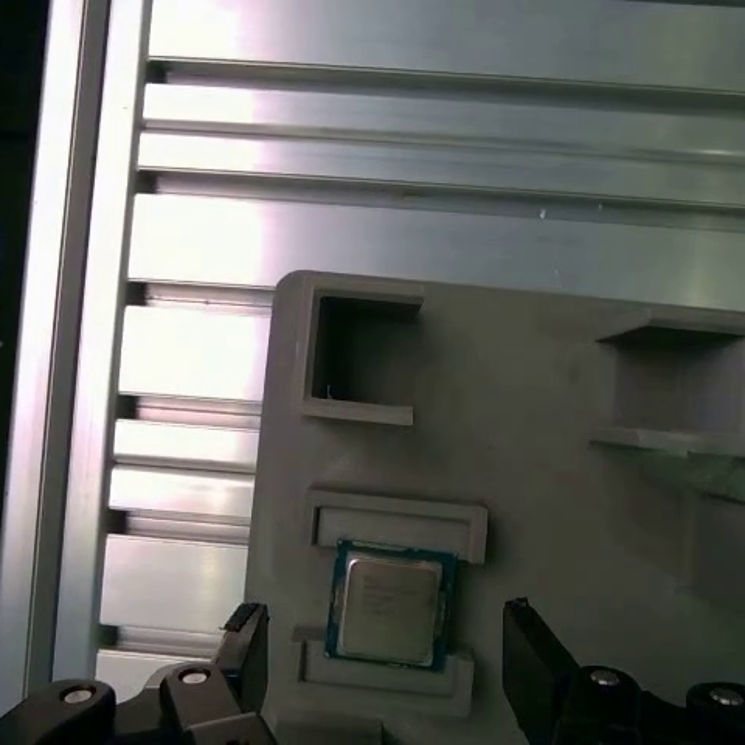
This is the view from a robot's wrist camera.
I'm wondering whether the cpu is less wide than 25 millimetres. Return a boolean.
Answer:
false
